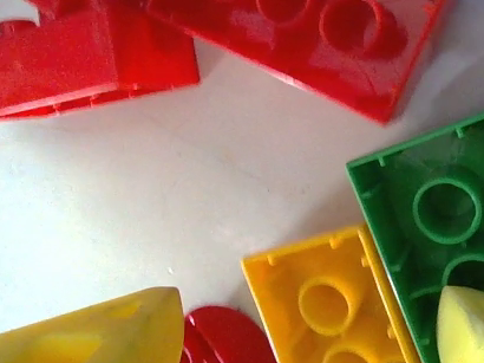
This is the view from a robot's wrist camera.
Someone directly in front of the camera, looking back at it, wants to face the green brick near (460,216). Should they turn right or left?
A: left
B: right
A: left
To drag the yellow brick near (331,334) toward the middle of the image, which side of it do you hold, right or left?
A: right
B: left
B: left
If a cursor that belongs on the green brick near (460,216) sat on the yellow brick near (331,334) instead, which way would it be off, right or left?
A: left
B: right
A: left
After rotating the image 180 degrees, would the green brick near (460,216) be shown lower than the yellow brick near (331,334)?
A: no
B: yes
B: yes
